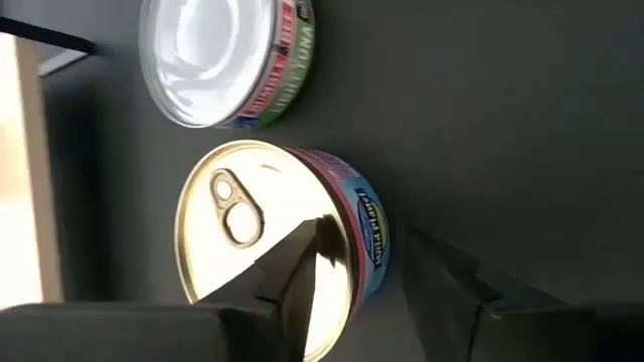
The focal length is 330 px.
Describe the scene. Two round tins lie on a dark surface, one of them close to the dark gripper fingers at the bottom. The nearer tin has a pull tab and a blue and pink label, while the other has a plain silver end and a label with red lettering and a green band. A bright, pale object is partly visible at the left edge.
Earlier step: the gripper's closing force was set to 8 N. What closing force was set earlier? 8 N
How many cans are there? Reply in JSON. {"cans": 2}
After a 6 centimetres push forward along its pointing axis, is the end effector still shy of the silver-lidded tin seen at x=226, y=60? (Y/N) N
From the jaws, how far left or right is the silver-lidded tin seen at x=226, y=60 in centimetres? 5.1 centimetres left
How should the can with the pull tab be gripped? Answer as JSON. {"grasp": "close the fingers on opposite sides of the can", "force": "firm but moderate", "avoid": "pulling on the tab"}
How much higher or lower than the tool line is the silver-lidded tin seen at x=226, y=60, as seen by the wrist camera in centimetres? 5.8 centimetres up
